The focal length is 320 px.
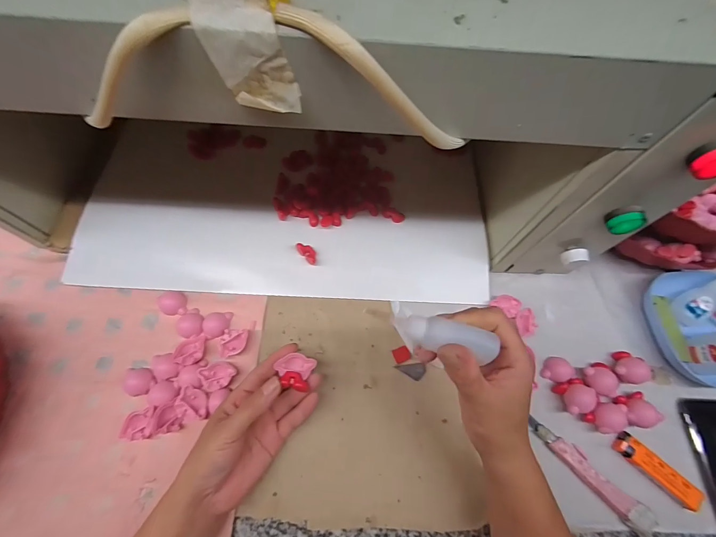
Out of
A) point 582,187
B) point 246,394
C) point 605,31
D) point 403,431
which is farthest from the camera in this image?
point 403,431

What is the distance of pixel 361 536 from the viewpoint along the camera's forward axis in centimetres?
30.1

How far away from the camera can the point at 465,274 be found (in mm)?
412

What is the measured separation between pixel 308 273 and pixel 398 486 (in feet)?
0.824

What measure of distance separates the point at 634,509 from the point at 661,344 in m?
0.181

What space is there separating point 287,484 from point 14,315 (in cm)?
36.8

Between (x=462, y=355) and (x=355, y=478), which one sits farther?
(x=355, y=478)

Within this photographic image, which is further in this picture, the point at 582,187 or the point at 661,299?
the point at 661,299

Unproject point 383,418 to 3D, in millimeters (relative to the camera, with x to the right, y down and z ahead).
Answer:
(28, 160, 341)

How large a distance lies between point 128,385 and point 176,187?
24.7cm

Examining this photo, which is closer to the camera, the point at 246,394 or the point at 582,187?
the point at 582,187

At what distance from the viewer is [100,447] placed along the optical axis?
0.326m

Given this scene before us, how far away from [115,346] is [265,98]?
0.333m

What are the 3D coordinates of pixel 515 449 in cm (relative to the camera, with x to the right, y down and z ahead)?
(11.7, 13.4, 23.7)

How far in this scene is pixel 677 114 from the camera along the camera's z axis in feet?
0.653

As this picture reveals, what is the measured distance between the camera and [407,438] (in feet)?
1.096

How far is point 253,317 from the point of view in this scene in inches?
14.89

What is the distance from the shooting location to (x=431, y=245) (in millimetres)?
424

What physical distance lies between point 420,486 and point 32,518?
0.368 meters

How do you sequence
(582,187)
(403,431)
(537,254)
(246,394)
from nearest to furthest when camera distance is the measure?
(582,187), (246,394), (403,431), (537,254)

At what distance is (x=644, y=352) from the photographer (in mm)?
380

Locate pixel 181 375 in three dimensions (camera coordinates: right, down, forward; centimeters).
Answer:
(-18.9, 11.5, 34.3)

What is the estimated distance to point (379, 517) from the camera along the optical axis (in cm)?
30.8
